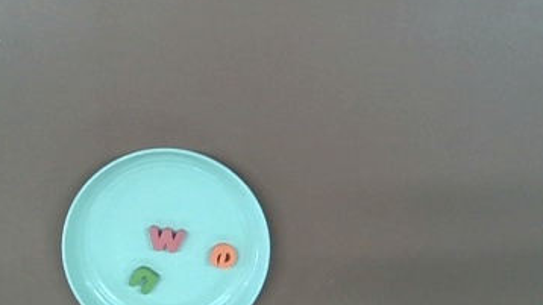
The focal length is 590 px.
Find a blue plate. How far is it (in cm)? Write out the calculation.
Pixel: (172, 190)
Edge pixels: (62, 248), (269, 248)
Span in pixels = 269 - 62 = 207 px
Physical span ≈ 19.8 cm
Distance from the camera = focal length · physical span / span in pixels = 590 · 19.8 / 207 = 56.4 cm
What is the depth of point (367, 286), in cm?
58.9
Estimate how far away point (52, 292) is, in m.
0.59
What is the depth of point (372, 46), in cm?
55.0
